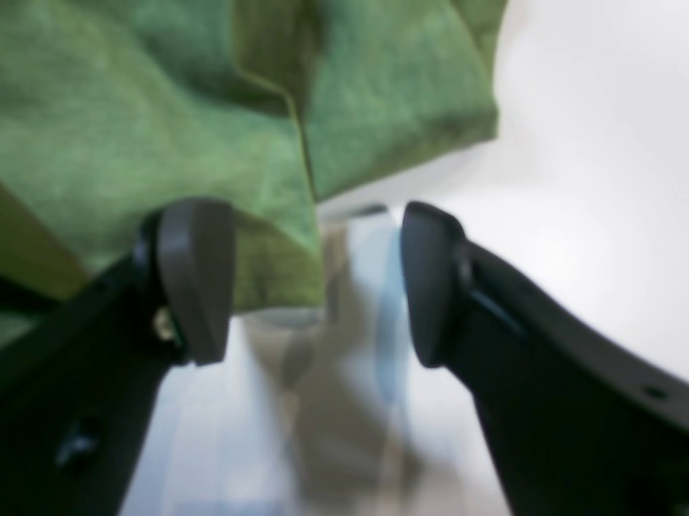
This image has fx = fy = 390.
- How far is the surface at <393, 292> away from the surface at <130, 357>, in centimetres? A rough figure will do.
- 7 cm
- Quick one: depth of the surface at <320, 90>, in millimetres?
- 123 mm
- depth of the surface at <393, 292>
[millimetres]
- 122 mm
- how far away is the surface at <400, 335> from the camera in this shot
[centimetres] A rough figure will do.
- 12 cm
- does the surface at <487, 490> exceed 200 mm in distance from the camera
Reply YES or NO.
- NO
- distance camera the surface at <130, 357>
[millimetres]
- 75 mm
